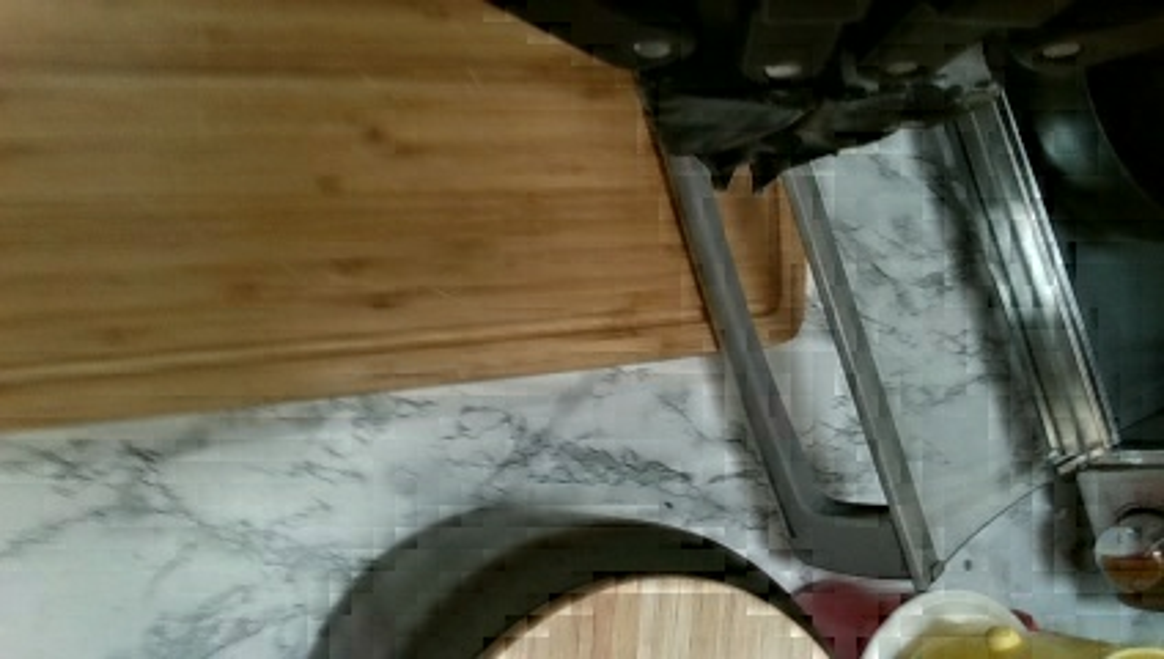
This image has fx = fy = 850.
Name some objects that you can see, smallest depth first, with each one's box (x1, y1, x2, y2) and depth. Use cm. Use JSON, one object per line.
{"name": "round wooden lid", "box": [483, 577, 829, 659], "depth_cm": 22.1}
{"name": "wooden cutting board", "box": [0, 0, 804, 428], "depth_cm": 33.1}
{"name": "white bowl", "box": [862, 590, 1024, 659], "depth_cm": 34.8}
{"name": "red object", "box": [793, 579, 1038, 659], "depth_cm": 38.3}

